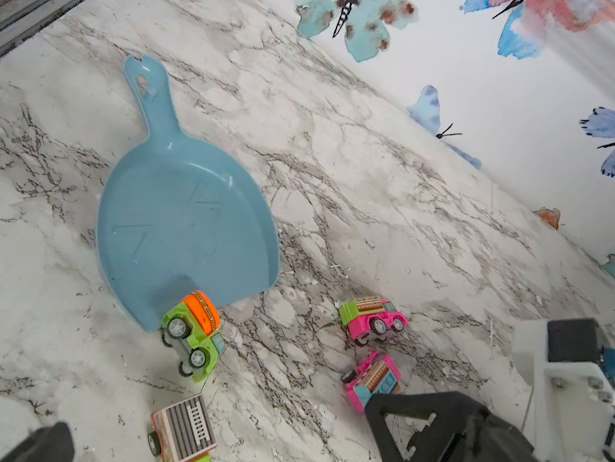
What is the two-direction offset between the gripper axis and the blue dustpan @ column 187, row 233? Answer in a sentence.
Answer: You'd move 62 mm to the left and 82 mm down.
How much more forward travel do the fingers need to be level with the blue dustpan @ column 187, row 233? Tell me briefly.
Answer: The blue dustpan: 227 mm.
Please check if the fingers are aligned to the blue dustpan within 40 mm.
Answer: no
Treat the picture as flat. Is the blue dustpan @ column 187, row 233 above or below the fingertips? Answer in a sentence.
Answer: In the picture, the blue dustpan @ column 187, row 233 is above the fingertips.
